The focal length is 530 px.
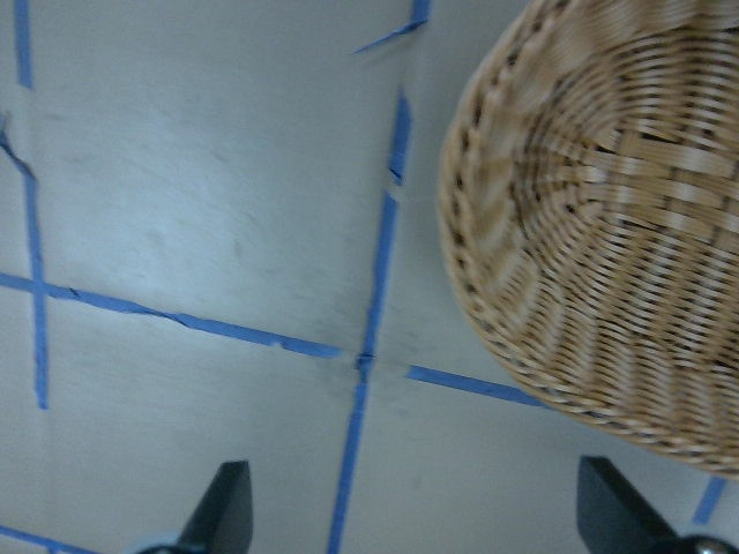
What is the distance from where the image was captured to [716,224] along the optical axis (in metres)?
0.29

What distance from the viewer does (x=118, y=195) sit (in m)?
0.34

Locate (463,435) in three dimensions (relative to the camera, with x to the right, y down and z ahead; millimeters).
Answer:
(59, 110, 360)

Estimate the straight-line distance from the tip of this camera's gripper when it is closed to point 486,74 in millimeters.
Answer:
168

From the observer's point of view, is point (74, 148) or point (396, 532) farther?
point (396, 532)

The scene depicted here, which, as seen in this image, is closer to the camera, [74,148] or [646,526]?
[646,526]

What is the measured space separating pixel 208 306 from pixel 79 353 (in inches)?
4.46

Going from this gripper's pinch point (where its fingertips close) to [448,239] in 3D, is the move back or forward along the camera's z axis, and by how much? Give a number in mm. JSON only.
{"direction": "forward", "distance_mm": 96}

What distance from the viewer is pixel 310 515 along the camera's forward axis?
0.40m

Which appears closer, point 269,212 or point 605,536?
point 605,536

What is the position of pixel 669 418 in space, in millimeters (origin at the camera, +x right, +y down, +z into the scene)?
(157, 78, 286)

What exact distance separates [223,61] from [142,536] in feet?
1.23

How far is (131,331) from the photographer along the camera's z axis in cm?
37.5

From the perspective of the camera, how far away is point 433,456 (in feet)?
1.21

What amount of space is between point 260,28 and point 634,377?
28.8 centimetres

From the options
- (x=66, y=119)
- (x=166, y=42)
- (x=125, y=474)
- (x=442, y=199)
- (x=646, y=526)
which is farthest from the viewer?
(x=125, y=474)

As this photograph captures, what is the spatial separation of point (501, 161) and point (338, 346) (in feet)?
0.52

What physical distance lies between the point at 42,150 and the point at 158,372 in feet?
0.55

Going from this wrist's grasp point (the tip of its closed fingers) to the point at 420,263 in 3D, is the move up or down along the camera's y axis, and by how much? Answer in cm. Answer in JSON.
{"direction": "up", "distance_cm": 6.6}

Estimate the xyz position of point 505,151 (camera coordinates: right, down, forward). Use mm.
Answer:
(69, -65, 285)

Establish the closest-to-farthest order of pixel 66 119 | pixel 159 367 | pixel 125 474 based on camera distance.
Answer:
1. pixel 66 119
2. pixel 159 367
3. pixel 125 474

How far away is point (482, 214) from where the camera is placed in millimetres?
272

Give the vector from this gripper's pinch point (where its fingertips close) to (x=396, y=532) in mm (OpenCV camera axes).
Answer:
(4, 132, 234)

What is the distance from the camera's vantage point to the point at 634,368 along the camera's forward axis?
30.4 centimetres

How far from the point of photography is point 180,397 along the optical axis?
1.266ft

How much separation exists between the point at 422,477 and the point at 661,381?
0.17 metres

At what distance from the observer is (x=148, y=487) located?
418 mm
